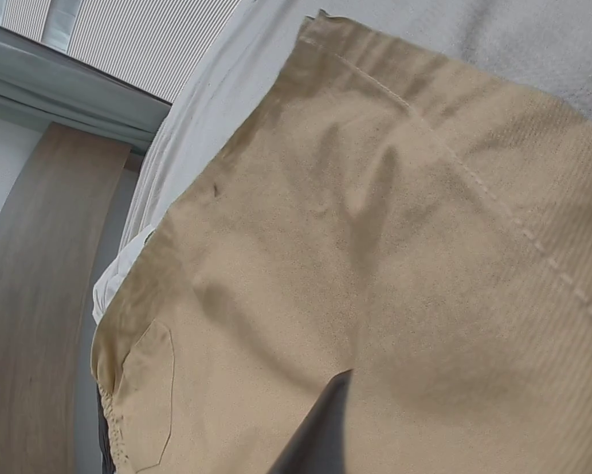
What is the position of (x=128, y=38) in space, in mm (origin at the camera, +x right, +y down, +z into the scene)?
(-683, -734, 963)

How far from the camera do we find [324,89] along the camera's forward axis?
0.133 metres

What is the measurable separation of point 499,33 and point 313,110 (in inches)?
3.46

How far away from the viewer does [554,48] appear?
52 millimetres

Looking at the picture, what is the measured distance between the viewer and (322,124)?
0.413 feet

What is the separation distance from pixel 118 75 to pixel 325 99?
1.364 metres

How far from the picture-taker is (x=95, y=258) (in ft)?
3.350

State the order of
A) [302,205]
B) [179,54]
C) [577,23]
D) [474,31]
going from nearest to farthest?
[577,23], [474,31], [302,205], [179,54]

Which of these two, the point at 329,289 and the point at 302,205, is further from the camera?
the point at 302,205

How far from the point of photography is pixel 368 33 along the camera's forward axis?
11.3cm

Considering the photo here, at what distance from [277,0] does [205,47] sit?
86.7 centimetres

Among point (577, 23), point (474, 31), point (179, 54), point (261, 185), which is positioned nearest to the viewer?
point (577, 23)

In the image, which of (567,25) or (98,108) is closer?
(567,25)

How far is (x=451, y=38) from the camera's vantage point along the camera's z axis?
0.276 ft

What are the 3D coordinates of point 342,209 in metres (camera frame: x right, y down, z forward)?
(0.016, -0.010, 0.104)

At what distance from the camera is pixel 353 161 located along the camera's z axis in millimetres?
104

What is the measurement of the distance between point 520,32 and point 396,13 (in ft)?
0.246

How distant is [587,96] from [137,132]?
143.5 cm

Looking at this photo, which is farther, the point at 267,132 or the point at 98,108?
the point at 98,108

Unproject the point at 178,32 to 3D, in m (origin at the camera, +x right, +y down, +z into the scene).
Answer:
(-0.475, -0.743, 0.966)

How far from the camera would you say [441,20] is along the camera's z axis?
91 mm

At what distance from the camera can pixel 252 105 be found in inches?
9.73
